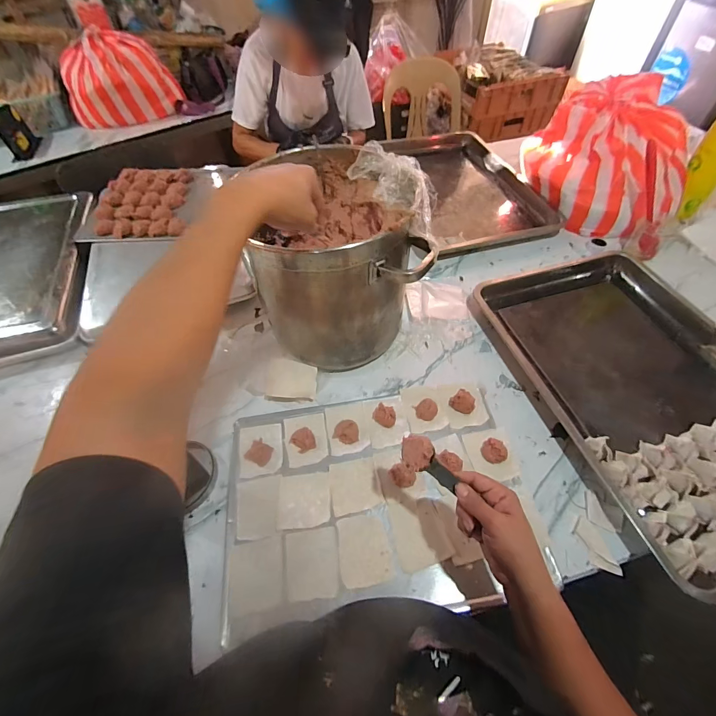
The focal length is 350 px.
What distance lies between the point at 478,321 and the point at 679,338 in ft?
1.239

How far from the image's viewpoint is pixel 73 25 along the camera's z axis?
65.74 inches

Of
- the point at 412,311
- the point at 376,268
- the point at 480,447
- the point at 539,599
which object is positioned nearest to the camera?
the point at 539,599

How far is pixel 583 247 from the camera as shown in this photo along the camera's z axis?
2.885 ft

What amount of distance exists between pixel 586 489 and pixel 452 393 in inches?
9.69

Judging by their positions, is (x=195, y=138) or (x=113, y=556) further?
(x=195, y=138)

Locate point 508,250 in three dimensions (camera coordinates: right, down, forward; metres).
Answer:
(0.381, -0.272, 0.873)

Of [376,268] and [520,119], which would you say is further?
[520,119]

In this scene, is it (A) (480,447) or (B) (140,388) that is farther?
(A) (480,447)

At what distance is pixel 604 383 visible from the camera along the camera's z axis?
2.100 ft

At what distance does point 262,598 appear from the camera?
0.485m

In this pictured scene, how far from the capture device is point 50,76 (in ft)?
5.355

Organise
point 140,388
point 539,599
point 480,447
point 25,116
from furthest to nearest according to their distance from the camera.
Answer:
point 25,116 → point 480,447 → point 539,599 → point 140,388

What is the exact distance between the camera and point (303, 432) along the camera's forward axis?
60.0 cm

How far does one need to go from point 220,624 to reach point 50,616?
1.053ft

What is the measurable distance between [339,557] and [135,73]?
2022 millimetres

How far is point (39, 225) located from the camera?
101.6cm

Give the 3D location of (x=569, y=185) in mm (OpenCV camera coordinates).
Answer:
(538, -442, 875)

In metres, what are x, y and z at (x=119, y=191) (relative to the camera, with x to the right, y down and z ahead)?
(-0.670, -0.466, 0.959)

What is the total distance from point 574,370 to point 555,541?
0.324 m

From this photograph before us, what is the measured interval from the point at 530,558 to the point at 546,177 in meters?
0.936

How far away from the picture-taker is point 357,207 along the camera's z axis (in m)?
0.586

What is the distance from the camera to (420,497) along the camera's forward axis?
540 mm
